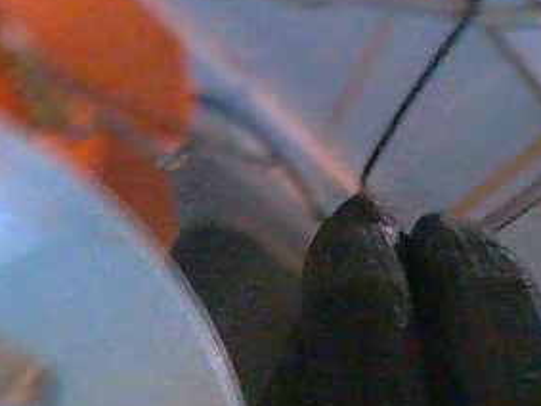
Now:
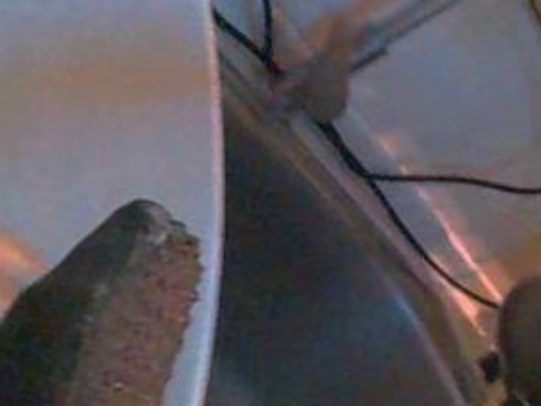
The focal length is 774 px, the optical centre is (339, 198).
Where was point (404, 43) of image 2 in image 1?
[507, 229]
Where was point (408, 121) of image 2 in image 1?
hidden
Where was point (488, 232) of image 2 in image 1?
out of view
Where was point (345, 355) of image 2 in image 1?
out of view
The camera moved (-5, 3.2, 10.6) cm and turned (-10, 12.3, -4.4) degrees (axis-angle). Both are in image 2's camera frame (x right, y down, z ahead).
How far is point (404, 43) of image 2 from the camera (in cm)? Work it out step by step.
In image 1: (507, 229)
Lens distortion: small
Corrected for the turn = (507, 229) rotated by (10, -12.3, 4.4) degrees = (341, 100)
Parallax in x = 341 - 404 = -63 px
Pixels from centre = 341 - 339 = 2 px
Depth = (focal length * move right - pixels from centre * move ahead) / parallax = (774 * (-5) - 2 * 10.6) / (-63) = (-3870 - 21.2) / (-63) = -3891.2 / (-63) = 61.8 cm
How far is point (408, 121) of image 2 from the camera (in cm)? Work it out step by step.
In image 1: hidden, so can't triangulate
Estimated depth: about 67.2 cm
